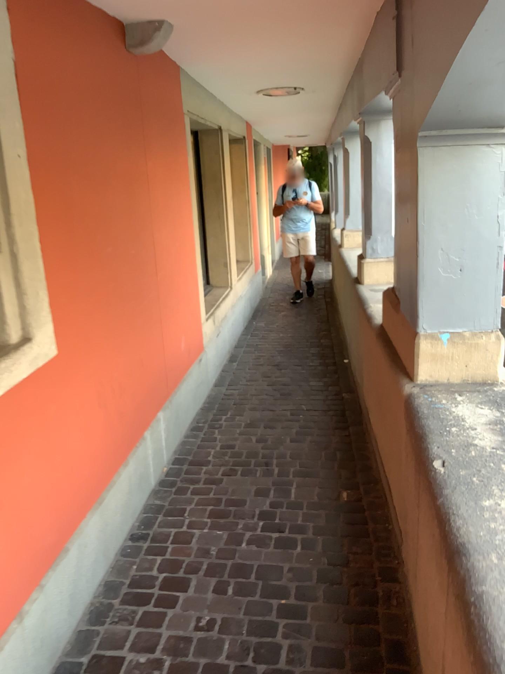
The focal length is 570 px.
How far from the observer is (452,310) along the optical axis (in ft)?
6.65

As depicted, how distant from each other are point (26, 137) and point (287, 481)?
74.7 inches

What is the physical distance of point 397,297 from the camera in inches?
92.7

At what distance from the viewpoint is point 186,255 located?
355 centimetres

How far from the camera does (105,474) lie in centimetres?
224

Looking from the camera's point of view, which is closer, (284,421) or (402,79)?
(402,79)

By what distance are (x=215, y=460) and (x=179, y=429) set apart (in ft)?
1.11

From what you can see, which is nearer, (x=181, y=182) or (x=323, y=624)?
(x=323, y=624)

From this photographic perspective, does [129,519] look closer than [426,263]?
No

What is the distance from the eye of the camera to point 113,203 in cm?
234

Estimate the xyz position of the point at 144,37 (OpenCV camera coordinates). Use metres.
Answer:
(-0.48, -1.32, 2.50)

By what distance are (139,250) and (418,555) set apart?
1798 mm

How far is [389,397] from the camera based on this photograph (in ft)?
7.84

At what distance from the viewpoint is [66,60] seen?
1913 millimetres

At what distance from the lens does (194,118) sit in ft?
12.7

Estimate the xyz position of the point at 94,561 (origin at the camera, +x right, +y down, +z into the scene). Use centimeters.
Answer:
(-58, 83, 208)

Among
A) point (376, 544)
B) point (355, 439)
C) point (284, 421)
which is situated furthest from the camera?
point (284, 421)

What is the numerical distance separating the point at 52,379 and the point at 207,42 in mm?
2000

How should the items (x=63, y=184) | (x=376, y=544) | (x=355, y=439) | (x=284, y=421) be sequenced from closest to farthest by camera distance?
(x=63, y=184) < (x=376, y=544) < (x=355, y=439) < (x=284, y=421)

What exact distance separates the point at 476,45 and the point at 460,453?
1008 mm

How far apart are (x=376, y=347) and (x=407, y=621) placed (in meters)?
1.32

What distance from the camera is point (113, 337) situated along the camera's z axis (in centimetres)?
236

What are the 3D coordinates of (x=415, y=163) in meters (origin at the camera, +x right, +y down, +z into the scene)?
(0.55, -0.58, 1.91)
